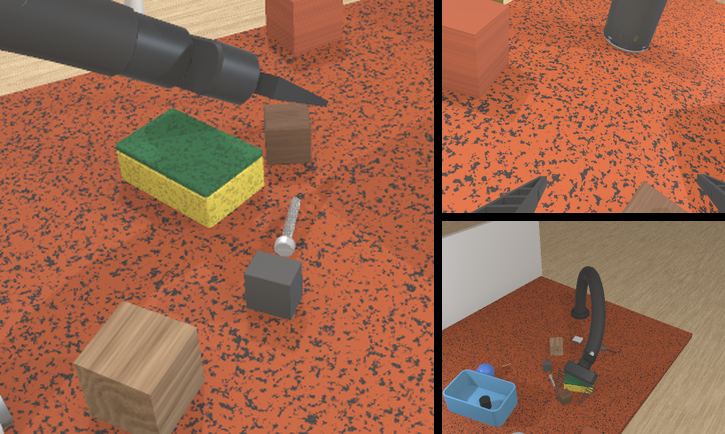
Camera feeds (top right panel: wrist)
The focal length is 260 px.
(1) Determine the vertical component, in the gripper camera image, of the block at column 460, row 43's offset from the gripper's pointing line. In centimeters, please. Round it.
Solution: Relative to where the jaws point in the wrist view, the block at column 460, row 43 is 8 cm up.
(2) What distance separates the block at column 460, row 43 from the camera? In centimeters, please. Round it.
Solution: The distance from the camera to the block at column 460, row 43 is 18 cm.
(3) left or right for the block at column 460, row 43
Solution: For alignment with the block at column 460, row 43, the direction of travel is left.
